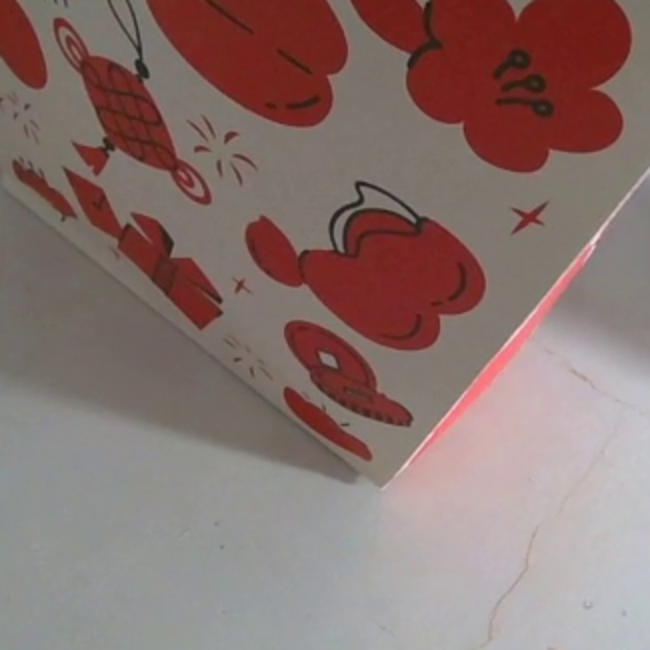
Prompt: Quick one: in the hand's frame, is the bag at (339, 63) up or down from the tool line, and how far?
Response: up 3.9 centimetres

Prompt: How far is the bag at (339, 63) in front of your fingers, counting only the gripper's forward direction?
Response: 10.4 centimetres

